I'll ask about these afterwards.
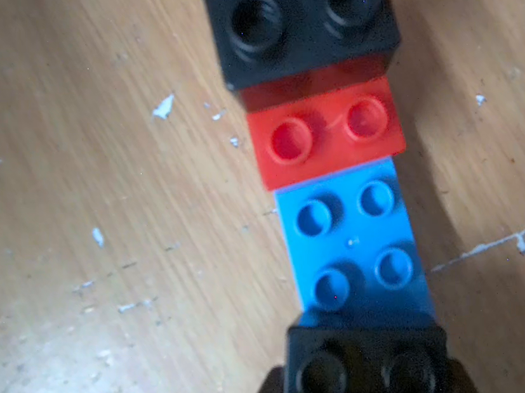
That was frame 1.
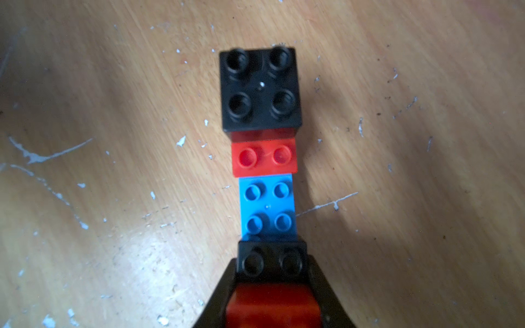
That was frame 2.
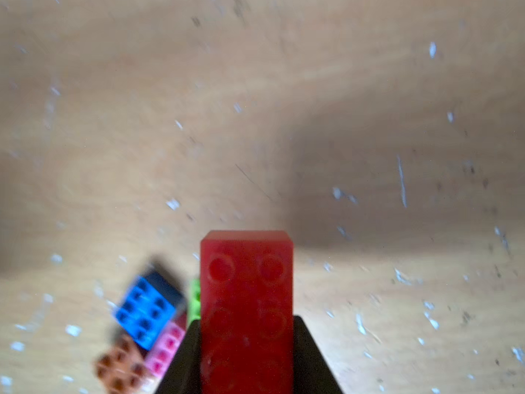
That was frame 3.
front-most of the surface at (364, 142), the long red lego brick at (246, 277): long red lego brick at (246, 277)
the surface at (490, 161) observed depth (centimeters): 17.6
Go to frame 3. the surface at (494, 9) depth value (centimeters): 18.5
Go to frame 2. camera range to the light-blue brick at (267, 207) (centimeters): 8.9
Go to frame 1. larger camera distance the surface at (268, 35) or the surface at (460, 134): surface at (460, 134)
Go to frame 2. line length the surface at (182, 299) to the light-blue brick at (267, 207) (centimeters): 8.7
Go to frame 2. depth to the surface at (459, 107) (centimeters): 13.7
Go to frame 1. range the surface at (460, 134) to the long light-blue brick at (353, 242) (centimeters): 6.1
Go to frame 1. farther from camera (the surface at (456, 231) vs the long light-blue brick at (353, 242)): surface at (456, 231)
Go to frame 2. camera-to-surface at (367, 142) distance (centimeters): 13.2
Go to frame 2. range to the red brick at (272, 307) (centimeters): 6.0
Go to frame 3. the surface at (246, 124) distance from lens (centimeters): 18.4
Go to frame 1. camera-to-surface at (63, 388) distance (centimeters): 13.6
